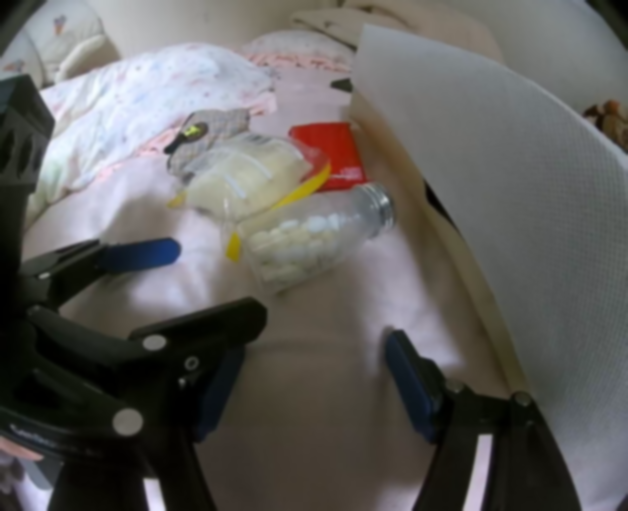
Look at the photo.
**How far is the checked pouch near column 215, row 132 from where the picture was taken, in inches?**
7.2 inches

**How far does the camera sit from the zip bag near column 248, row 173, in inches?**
5.2 inches

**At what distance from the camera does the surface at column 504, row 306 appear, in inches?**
2.7 inches

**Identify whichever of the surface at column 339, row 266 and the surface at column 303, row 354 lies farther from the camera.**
The surface at column 339, row 266

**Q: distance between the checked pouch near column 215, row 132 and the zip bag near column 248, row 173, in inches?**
3.6 inches

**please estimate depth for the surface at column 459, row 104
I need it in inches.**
2.8 inches

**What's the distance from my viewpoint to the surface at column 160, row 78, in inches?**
11.4 inches

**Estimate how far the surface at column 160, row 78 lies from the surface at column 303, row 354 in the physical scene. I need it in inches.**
18.2 inches

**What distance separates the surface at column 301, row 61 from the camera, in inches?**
19.2 inches

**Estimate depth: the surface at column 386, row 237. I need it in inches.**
5.8 inches

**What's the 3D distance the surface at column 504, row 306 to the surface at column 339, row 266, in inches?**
3.4 inches

